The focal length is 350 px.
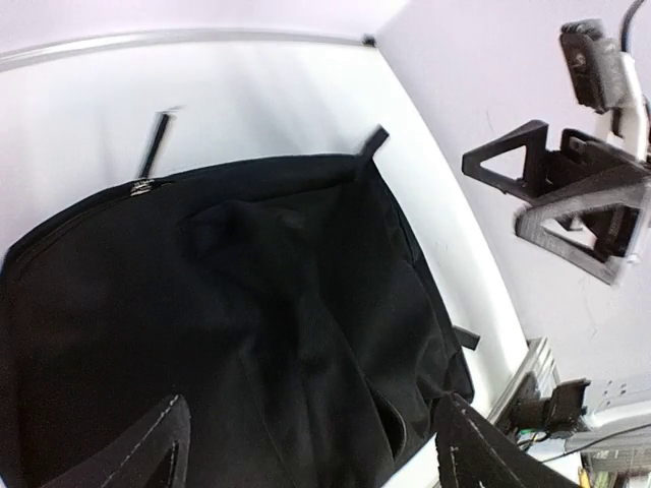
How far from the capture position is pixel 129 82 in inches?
13.52

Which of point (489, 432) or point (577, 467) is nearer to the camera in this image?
point (489, 432)

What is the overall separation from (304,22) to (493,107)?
376 mm

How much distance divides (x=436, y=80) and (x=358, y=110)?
0.215 metres

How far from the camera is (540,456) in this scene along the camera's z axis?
0.510 metres

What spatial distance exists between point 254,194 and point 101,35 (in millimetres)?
345

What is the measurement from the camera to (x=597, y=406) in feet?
1.179

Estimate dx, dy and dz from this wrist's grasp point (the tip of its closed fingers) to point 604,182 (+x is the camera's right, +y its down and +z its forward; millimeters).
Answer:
(145, -80, 38)

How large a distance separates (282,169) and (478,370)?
1.487 ft

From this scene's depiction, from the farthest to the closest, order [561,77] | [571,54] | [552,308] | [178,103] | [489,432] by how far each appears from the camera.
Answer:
[552,308]
[561,77]
[178,103]
[571,54]
[489,432]

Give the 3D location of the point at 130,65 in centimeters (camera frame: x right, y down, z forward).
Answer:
(-23.1, -21.3, 35.1)

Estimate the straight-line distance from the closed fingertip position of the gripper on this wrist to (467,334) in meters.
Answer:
0.485

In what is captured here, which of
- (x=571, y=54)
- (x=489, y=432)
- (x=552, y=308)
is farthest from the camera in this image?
(x=552, y=308)

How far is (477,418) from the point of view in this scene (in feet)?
0.248

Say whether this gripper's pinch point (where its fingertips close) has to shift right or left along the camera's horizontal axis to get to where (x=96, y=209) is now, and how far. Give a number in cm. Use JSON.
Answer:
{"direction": "left", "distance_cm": 16.0}

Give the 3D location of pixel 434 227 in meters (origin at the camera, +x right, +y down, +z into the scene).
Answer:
(0.193, -0.017, 0.544)

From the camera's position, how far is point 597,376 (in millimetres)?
509

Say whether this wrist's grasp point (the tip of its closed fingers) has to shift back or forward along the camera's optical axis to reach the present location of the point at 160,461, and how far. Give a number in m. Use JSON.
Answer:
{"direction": "back", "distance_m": 0.022}

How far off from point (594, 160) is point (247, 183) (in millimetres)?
255

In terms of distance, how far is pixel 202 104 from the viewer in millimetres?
386

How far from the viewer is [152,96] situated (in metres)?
0.353

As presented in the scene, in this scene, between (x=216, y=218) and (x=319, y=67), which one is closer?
(x=216, y=218)

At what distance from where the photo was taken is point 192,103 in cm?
37.9

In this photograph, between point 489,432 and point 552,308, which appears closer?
point 489,432

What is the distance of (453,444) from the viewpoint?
0.256ft

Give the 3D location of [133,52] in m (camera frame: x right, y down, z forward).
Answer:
(-0.235, -0.238, 0.360)

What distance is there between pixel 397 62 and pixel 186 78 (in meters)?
0.472
